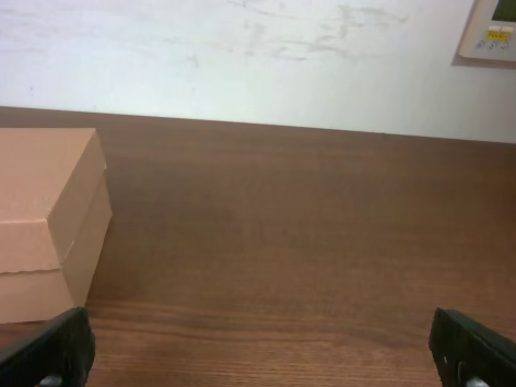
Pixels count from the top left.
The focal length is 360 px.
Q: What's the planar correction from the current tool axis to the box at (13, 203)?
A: 16.0 cm to the left, 2.6 cm down
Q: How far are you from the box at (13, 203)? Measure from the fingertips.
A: Around 20.7 cm
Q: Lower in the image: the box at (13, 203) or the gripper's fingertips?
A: The gripper's fingertips
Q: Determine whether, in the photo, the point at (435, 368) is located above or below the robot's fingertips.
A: Below
